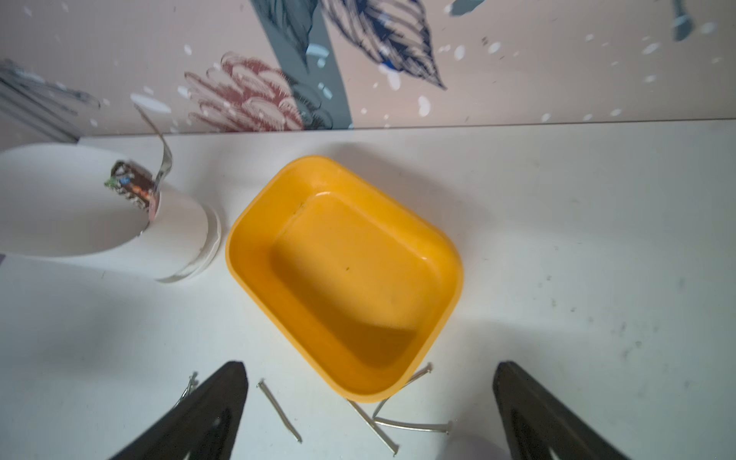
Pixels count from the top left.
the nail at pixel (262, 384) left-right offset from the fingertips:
Left 12.3cm.
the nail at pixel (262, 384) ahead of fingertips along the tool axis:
12.4cm.
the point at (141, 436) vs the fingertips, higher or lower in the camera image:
Lower.
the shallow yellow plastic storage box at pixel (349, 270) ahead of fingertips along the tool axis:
20.1cm.
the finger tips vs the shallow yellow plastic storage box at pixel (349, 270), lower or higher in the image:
Lower.
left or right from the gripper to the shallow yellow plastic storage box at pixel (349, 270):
Left.
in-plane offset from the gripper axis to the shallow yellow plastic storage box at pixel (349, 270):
Left 2.6cm, down 10.0cm.
